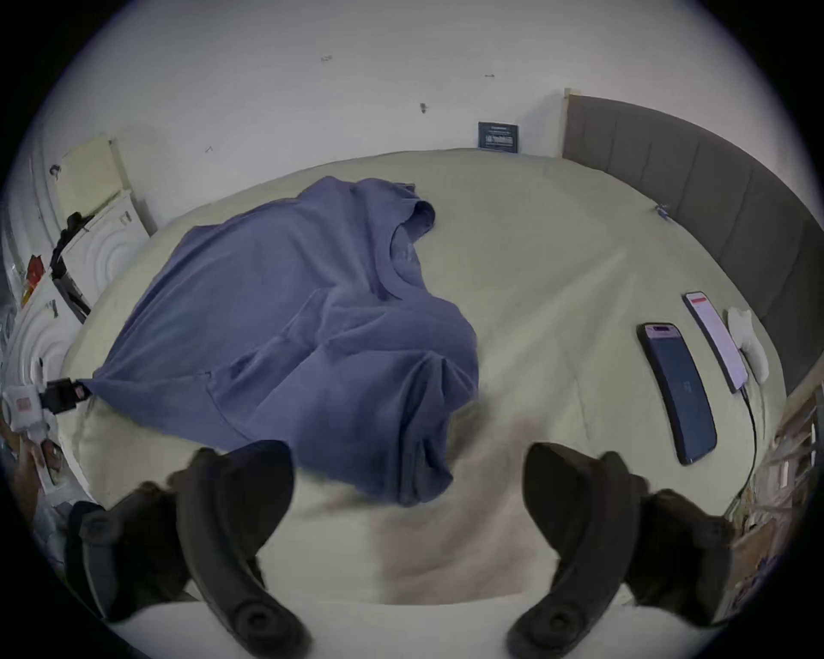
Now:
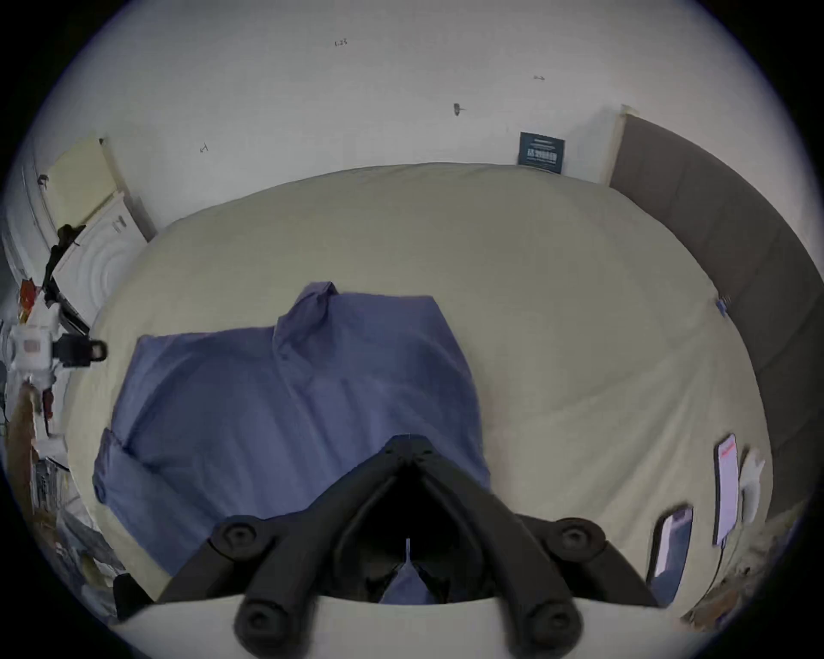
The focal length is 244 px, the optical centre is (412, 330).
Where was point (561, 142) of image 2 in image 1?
[515, 127]
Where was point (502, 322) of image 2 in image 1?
[447, 207]
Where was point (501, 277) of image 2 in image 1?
[448, 191]
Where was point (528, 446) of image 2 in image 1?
[471, 255]
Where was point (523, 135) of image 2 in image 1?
[481, 124]
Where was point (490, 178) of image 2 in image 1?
[450, 154]
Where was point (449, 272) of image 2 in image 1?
hidden
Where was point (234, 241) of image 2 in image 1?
[241, 208]
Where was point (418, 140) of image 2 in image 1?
[392, 135]
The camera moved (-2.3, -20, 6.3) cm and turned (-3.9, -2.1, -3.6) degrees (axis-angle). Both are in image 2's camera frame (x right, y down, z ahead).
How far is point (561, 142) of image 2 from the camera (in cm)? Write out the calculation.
In image 1: (515, 127)
Lens distortion: too large to triangulate
Depth ≈ 58.4 cm
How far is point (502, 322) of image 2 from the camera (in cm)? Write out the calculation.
In image 1: (447, 207)
Lens distortion: too large to triangulate
Depth ≈ 26.5 cm
